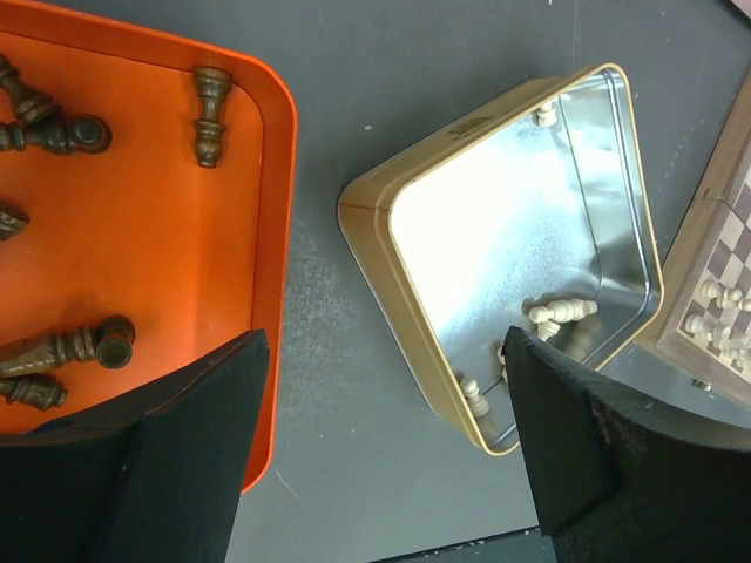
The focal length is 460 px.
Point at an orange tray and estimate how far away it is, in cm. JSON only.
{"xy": [162, 241], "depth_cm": 21.5}
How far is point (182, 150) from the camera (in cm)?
21.1
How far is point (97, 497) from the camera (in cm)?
6.3
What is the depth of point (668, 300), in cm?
40.4
